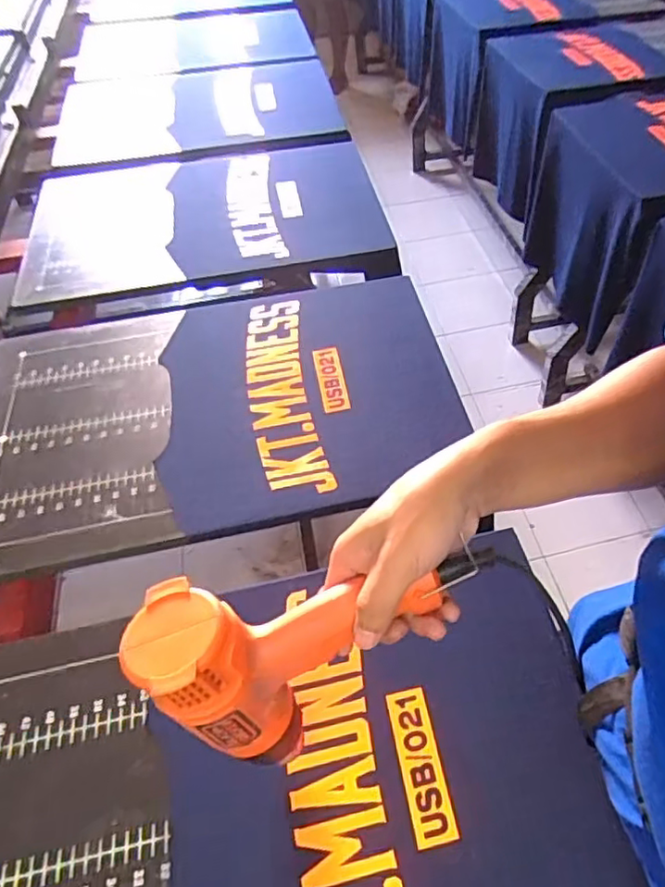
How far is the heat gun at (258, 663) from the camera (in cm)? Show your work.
Edges: (146, 590), (490, 557)
Physical span ~ 22.4 cm
Apparent span = sqrt((490 - 146)**2 + (590 - 557)**2) = 346 px
Focal length ~ 610 px
Depth = focal length * physical span / apparent span = 610 * 22.4 / 346 = 39.5 cm
